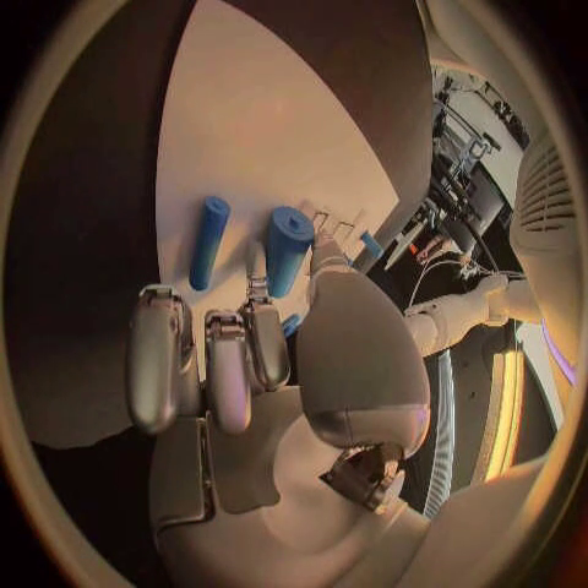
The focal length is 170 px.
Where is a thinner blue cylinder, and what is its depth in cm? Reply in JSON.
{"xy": [208, 240], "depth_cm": 8.0}
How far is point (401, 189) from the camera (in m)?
0.256
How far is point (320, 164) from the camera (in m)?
0.112
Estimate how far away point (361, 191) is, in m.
0.176
